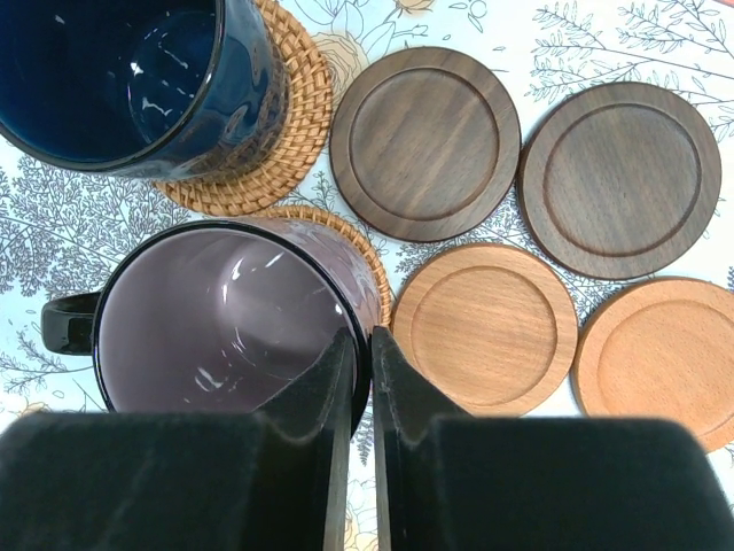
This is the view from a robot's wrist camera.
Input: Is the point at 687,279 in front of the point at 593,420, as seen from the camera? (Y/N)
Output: N
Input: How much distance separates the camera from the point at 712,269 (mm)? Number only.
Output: 212
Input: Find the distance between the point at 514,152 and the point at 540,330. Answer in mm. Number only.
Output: 85
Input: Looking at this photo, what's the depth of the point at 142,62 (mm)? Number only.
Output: 206
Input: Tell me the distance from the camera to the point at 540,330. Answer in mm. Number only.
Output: 217
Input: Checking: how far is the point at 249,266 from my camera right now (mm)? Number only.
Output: 197
